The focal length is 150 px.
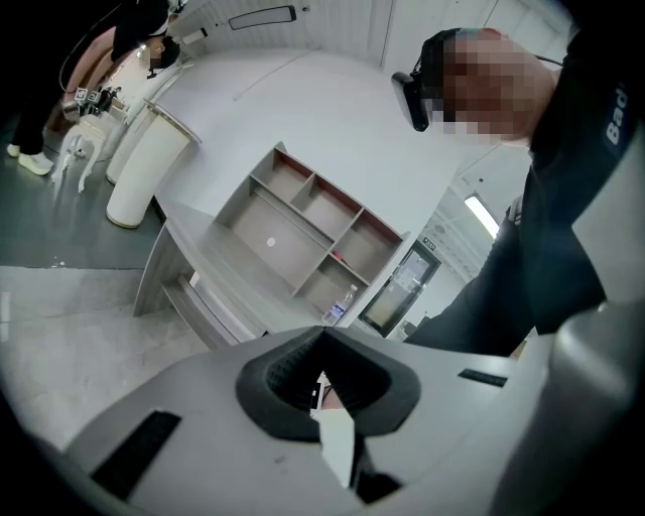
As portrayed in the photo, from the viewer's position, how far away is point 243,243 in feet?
2.68

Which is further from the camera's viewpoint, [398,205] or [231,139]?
[231,139]

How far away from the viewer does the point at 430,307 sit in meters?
3.26

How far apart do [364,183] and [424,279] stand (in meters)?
3.64

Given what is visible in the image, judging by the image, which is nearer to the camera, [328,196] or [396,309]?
[328,196]

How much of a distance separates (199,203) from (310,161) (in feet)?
2.81

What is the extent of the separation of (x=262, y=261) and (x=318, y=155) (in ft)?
2.39

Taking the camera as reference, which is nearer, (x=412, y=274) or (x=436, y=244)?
(x=436, y=244)

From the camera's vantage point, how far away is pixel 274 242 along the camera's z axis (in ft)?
2.73

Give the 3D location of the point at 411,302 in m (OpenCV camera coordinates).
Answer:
(2.224, 1.205, 3.420)

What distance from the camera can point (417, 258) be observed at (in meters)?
3.46

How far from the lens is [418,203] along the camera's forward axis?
31.39 inches

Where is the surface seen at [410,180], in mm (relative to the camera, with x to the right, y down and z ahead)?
(536, -455, 804)

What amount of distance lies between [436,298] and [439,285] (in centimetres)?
34.2

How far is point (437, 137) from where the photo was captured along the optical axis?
79.5 centimetres

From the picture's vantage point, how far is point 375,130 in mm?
831

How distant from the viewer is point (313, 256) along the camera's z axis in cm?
81.1

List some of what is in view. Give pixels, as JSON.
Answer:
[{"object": "water bottle", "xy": [345, 299]}]
